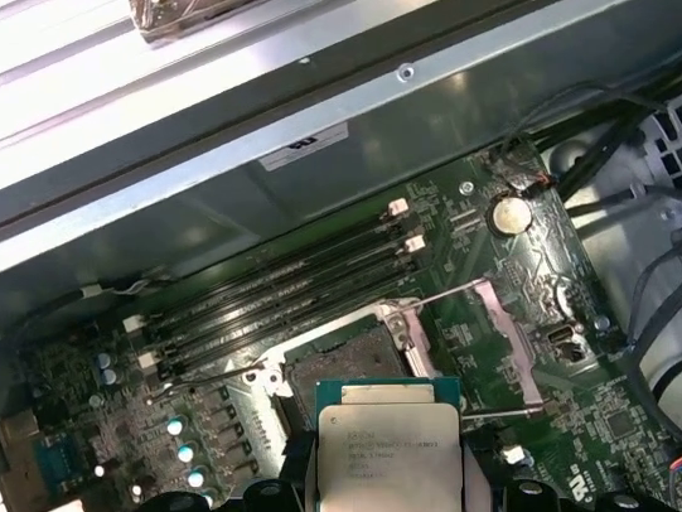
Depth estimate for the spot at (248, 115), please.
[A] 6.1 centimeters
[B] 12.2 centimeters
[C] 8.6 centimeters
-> B
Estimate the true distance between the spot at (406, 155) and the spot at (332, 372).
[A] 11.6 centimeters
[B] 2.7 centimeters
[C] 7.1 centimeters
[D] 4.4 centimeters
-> A
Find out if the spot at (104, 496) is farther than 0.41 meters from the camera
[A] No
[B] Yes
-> A
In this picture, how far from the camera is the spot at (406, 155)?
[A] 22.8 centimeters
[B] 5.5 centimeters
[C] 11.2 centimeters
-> A
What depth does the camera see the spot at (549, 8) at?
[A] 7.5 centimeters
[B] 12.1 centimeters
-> B
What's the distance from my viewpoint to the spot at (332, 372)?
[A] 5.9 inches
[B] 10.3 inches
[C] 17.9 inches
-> B
